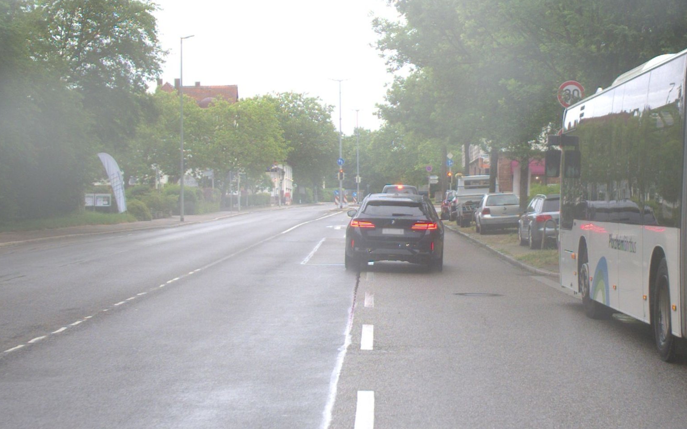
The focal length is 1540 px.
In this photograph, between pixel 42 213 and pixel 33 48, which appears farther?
pixel 42 213

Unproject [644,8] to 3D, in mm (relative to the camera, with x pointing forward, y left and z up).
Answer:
(28550, -5614, 3809)

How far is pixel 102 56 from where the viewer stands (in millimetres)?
71396

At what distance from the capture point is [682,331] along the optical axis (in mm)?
13290

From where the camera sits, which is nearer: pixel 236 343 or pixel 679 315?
pixel 679 315

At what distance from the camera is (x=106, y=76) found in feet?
232

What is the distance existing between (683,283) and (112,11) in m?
61.1

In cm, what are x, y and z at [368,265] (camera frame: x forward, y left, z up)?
(2907, -48, -96)

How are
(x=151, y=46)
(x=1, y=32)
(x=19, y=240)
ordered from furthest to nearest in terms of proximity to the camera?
(x=151, y=46), (x=1, y=32), (x=19, y=240)

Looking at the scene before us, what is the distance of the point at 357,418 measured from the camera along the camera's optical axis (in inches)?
391

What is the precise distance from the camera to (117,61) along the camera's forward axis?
7109 cm

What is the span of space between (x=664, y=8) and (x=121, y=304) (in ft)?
44.0

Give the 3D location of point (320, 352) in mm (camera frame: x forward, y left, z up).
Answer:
(14091, 210, -1253)

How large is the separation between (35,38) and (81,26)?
832 centimetres

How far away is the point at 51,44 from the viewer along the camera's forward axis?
65207 mm

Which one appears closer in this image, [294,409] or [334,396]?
[294,409]

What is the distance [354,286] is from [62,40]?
146ft

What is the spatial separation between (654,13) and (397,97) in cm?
4311

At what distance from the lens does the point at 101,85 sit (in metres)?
75.5

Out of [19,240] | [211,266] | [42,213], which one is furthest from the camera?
[42,213]

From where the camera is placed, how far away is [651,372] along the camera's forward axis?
12989 mm

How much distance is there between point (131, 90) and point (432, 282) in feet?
164

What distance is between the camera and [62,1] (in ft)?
229
